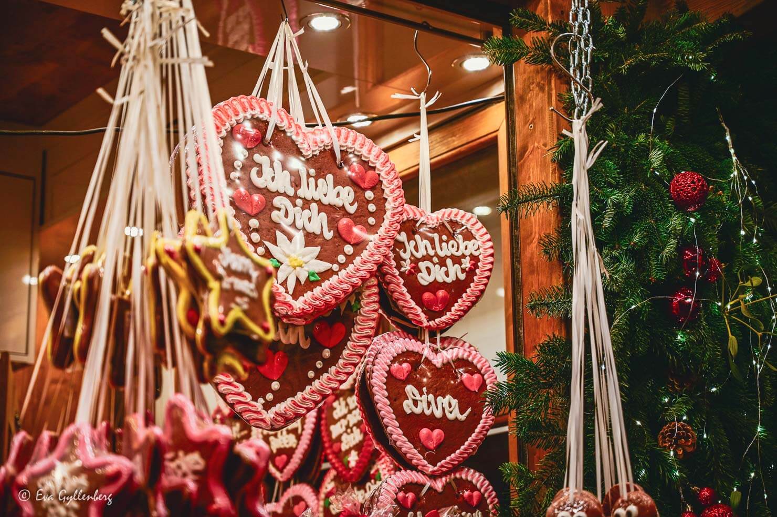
Would you mind estimating how wide the white edelweiss icing flower is?
A. 0.04 metres B. 0.02 metres C. 0.07 metres D. 0.13 metres
C.
The metal hook at (x=567, y=71) — depth?
A. 1.28 metres B. 2.74 metres C. 4.01 metres D. 1.87 metres
D.
Depth to the white edelweiss icing flower, please.
A. 6.98 metres B. 3.45 metres C. 1.70 metres
C.
Estimate the actual length of the metal hook at (x=567, y=71).
A. 0.15 metres B. 0.21 metres C. 0.10 metres D. 0.07 metres
C.
